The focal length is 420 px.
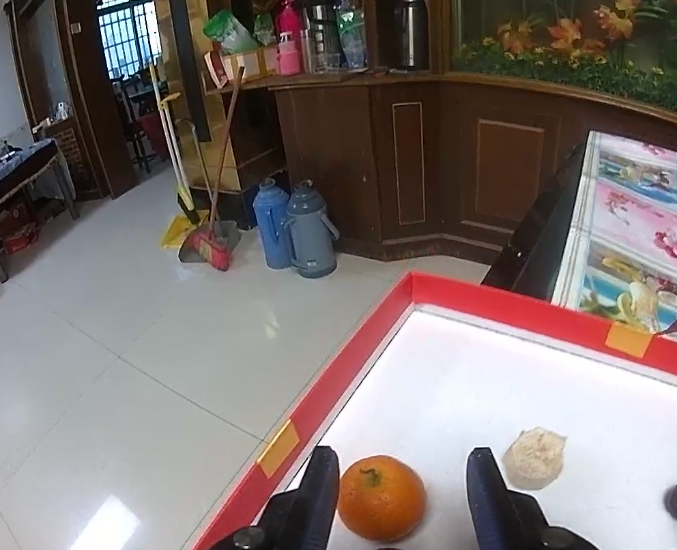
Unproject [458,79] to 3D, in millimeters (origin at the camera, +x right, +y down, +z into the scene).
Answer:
(362, -659, 1247)

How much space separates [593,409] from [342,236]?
1557 millimetres

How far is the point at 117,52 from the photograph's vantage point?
13.162 feet

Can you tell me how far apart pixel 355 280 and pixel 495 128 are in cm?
75.2

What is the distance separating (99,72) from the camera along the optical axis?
2668 mm

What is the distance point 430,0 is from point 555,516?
146.8cm

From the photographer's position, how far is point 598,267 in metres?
0.281

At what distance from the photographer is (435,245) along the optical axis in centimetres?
163.0

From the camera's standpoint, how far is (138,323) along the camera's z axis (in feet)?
5.288

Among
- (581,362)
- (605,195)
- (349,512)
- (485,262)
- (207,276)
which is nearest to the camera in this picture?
(349,512)

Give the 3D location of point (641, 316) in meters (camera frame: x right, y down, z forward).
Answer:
(0.212, 0.022, 0.241)

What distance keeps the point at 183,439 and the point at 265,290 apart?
689 millimetres

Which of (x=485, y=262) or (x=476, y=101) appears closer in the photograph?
(x=476, y=101)

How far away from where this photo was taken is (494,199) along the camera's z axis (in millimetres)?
1426

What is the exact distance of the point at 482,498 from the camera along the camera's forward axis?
8.5 centimetres

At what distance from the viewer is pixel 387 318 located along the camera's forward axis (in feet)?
0.766

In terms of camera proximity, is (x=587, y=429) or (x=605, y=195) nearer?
(x=587, y=429)

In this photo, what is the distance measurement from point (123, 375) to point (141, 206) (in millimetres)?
1747

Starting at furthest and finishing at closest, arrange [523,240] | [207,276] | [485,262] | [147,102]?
[147,102], [207,276], [485,262], [523,240]

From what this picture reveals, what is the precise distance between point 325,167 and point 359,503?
4.999 feet

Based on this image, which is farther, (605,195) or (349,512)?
(605,195)

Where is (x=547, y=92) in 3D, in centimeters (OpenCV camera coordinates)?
(60.9, -59.5, 110.4)

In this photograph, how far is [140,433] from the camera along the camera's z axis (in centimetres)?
114.5
